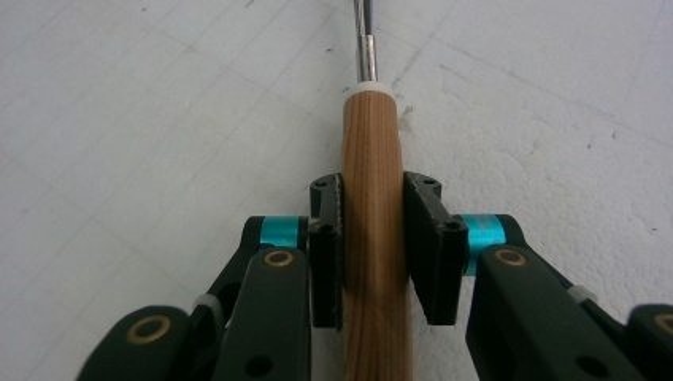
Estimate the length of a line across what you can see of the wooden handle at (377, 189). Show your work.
True size ≈ 1.5 cm
Edges: (344, 191), (403, 189)
Apparent size = √((403 - 344)² + (191 - 189)²) = 59 px
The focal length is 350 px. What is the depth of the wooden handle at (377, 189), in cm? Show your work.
Distance = focal length · true size / apparent size = 350 · 1.5 / 59 = 8.9 cm
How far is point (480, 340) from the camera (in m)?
0.07
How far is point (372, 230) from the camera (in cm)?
8.2
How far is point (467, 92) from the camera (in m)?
0.12
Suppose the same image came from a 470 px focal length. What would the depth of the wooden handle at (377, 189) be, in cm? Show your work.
Distance = focal length · true size / apparent size = 470 · 1.5 / 59 = 11.9 cm
